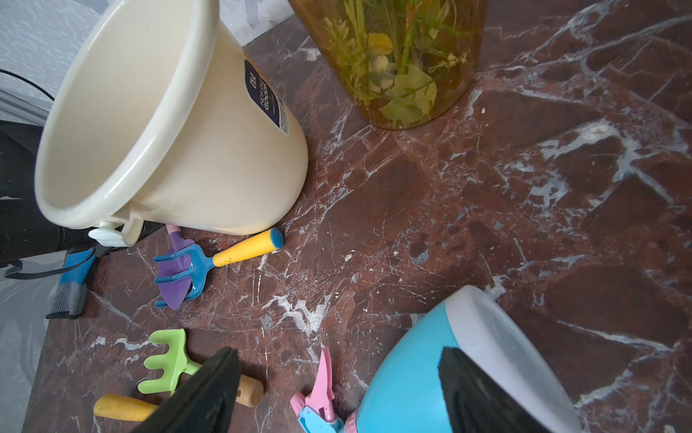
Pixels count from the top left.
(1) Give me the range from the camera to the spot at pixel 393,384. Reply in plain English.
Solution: It's 16.5 cm away.
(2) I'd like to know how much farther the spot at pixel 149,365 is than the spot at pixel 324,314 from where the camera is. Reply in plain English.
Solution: Roughly 5.0 cm.
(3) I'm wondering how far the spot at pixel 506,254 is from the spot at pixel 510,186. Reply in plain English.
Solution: 5.8 cm or so.
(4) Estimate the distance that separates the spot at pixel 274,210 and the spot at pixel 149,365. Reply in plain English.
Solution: Roughly 25.7 cm in a straight line.
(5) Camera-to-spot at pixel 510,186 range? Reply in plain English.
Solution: 22.0 cm or so.
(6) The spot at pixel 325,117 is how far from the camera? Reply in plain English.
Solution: Estimated at 33.1 cm.
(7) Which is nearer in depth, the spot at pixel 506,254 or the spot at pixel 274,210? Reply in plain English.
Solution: The spot at pixel 506,254, it seems.
